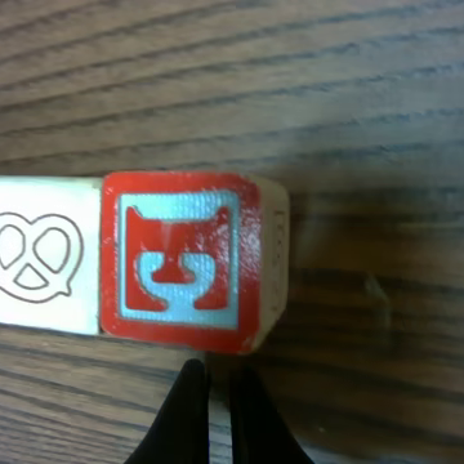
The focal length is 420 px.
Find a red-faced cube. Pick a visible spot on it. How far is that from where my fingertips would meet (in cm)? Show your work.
Where the fingertips would meet: at (231, 383), depth ≈ 9.5 cm
Red-faced cube: at (193, 224), depth ≈ 7.1 cm
Ahead = object depth - fingertip depth = 7.1 - 9.5 = -2.4 cm
Right of the fingertips ≈ -0.6 cm
Down from the fingertips ≈ -3.6 cm
Distance = √(ahead² + right² + down²) = √((-2.4)² + (-0.6)² + (-3.6)²) = 4.4 cm
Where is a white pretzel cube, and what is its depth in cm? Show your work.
Location: (36, 213)
Opposite edges: (33, 326), (36, 178)
Size in pixels = √((36 - 33)² + (326 - 178)²) = 148 px
True size ≈ 2.9 cm
Distance from the camera = focal length · true size / size in pixels = 420 · 2.9 / 148 = 8.2 cm
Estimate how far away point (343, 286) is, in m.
0.09
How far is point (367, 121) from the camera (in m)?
0.09
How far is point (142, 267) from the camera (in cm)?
7.4
